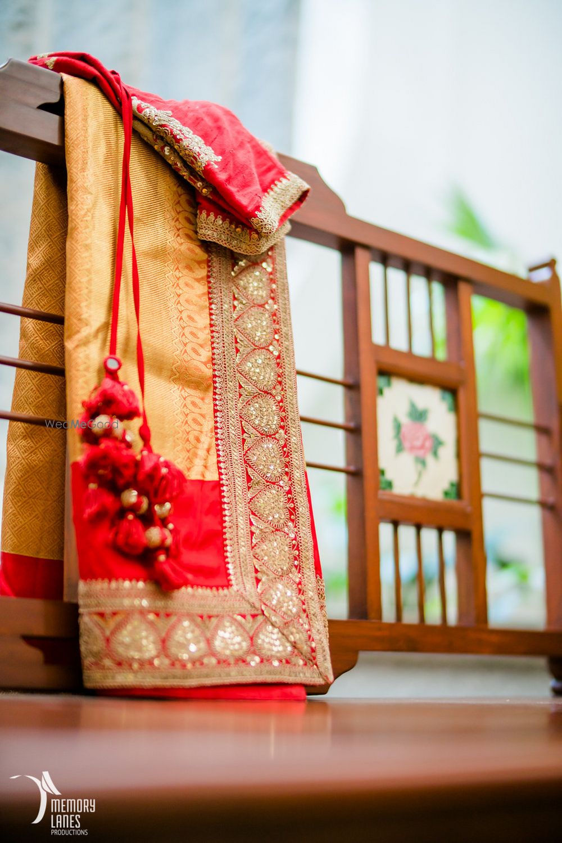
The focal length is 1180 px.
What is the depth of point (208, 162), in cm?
87.4
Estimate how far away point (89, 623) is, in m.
0.770
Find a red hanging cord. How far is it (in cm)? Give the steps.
Pixel: (119, 258)
Edge pixels: (119, 79), (148, 449)
Size in pixels = √((148 − 119)² + (449 − 79)²) = 371 px
Actual size ≈ 27.0 cm
Depth = focal length × actual size / size in pixels = 1180 × 27.0 / 371 = 85.9 cm
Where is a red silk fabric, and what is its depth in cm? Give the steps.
Pixel: (213, 131)
Edge pixels: (31, 57), (294, 209)
Size in pixels = √((294 − 31)² + (209 − 57)²) = 304 px
Actual size ≈ 23.2 cm
Depth = focal length × actual size / size in pixels = 1180 × 23.2 / 304 = 90.1 cm
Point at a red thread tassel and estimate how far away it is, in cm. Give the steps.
Pixel: (113, 400)
Edge pixels: (90, 395), (138, 405)
Size in pixels = √((138 − 90)² + (405 − 395)²) = 49 px
Actual size ≈ 3.3 cm
Depth = focal length × actual size / size in pixels = 1180 × 3.3 / 49 = 79.5 cm
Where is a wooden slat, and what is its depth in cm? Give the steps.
Pixel: (365, 441)
Edge pixels: (354, 248), (365, 616)
Size in pixels = √((365 − 354)² + (616 − 248)²) = 368 px
Actual size ≈ 32.5 cm
Depth = focal length × actual size / size in pixels = 1180 × 32.5 / 368 = 104.2 cm
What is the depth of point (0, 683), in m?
0.790
